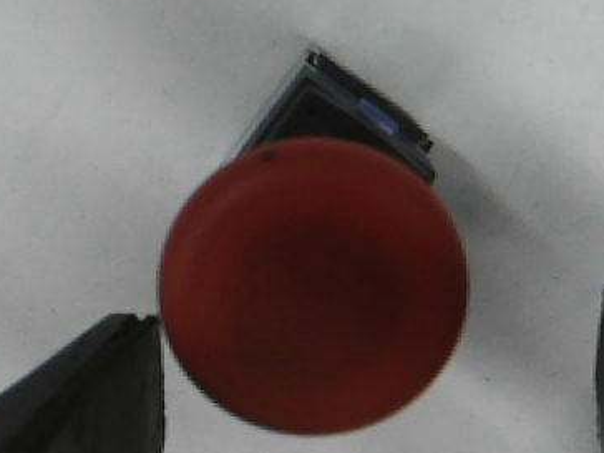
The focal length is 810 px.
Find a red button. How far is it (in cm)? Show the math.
Position in the image: (316, 279)
Edge pixels: (160, 285), (467, 285)
Size in pixels = 467 - 160 = 307 px
Physical size ≈ 3.8 cm
Depth = focal length * physical size / size in pixels = 810 * 3.8 / 307 = 10.0 cm
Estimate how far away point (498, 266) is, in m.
0.182
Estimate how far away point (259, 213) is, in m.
0.096
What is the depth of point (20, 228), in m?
0.172
